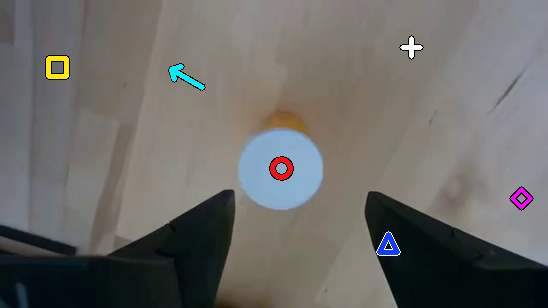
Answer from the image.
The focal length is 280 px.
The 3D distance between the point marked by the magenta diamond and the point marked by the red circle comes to 21 cm.
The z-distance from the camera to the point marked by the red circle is 14 cm.
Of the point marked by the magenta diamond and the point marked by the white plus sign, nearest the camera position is the point marked by the white plus sign.
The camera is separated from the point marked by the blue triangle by 9 cm.
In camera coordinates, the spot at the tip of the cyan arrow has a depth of 19 cm.
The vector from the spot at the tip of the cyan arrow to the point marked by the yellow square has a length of 8 cm.
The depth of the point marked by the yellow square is 20 cm.
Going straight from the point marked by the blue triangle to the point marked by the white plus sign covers 15 cm.
